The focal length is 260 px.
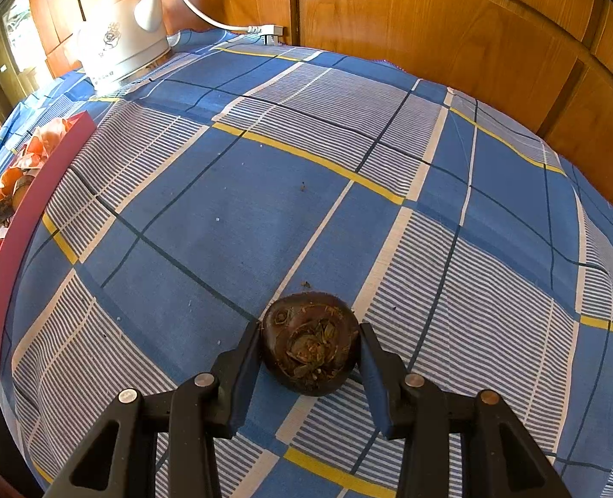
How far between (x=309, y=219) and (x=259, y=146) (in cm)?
7.6

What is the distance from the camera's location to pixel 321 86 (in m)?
0.229

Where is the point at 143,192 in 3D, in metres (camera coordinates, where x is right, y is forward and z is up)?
(-0.120, 0.165, 0.043)

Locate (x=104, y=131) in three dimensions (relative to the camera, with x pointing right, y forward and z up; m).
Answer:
(-0.206, 0.191, 0.123)

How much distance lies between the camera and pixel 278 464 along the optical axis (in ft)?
0.295

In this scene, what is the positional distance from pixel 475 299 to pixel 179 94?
12.72 inches

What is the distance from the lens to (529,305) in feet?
0.413

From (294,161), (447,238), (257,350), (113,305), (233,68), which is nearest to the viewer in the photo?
(257,350)

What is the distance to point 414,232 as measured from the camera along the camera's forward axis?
0.491 ft

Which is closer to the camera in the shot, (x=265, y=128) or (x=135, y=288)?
(x=135, y=288)

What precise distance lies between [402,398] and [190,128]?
9.42 inches

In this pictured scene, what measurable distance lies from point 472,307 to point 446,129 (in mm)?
167

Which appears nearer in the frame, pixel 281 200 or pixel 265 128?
pixel 281 200

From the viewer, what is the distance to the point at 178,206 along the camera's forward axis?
6.22 inches

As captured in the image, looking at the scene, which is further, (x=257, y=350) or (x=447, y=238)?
(x=447, y=238)

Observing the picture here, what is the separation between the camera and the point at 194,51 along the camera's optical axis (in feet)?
1.036

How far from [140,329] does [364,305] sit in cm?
12.2

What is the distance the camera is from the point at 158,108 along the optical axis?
217 mm

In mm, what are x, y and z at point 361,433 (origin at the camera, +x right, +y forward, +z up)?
(26, 98, -85)

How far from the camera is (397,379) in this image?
77 millimetres

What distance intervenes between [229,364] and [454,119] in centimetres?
27.7

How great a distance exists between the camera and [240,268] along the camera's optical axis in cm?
13.9

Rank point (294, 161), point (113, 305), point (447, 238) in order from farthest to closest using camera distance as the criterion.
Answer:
point (294, 161) → point (447, 238) → point (113, 305)
